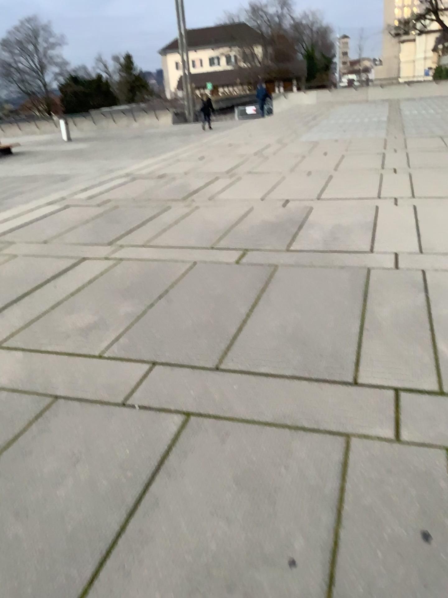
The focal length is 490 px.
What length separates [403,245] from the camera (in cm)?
452

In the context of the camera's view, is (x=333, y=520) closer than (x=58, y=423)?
Yes

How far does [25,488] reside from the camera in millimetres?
2029

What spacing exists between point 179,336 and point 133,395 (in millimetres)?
658

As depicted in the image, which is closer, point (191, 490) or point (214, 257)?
point (191, 490)

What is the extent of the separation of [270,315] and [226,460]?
1.44 m

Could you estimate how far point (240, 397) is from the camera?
8.26ft

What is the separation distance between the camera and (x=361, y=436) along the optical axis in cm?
217

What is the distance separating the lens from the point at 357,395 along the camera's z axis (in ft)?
8.03

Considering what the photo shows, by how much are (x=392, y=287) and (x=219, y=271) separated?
1.43 m

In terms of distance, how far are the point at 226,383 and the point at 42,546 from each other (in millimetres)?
1185

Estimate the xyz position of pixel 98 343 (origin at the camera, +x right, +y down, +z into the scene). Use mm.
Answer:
(-803, 327, 3176)

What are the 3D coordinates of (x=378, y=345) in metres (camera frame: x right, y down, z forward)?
(0.90, 0.31, 2.87)

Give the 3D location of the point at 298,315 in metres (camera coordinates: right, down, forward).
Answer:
(0.51, 0.15, 3.34)

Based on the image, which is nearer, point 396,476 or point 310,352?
point 396,476

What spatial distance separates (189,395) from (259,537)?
3.16 ft

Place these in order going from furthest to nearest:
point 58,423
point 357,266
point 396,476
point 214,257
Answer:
point 214,257 > point 357,266 > point 58,423 > point 396,476

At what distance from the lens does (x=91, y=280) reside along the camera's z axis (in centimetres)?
428

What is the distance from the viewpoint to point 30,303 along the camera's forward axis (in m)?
3.91

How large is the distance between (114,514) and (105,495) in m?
0.11

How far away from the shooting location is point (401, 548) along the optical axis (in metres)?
1.64

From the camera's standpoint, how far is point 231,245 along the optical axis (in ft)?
16.0

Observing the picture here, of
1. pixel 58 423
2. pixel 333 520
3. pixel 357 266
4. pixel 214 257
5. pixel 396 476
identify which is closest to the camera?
pixel 333 520
